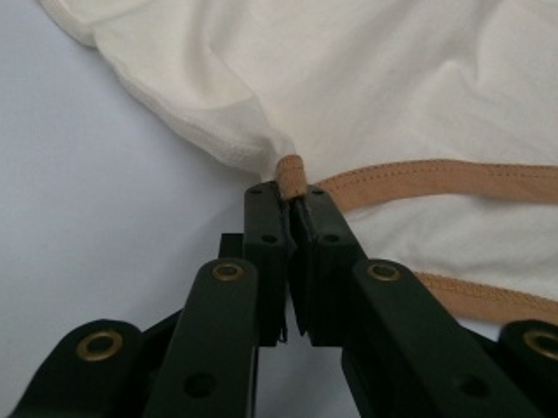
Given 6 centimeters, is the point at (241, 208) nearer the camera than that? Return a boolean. False
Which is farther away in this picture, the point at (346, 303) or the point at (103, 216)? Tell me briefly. The point at (103, 216), I'd say.
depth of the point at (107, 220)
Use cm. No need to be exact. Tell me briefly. 11 centimeters or so.
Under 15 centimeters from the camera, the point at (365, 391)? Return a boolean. True
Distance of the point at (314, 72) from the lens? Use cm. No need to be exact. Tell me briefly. 14 centimeters.
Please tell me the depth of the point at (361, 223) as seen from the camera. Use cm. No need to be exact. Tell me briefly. Depth: 12 centimeters.
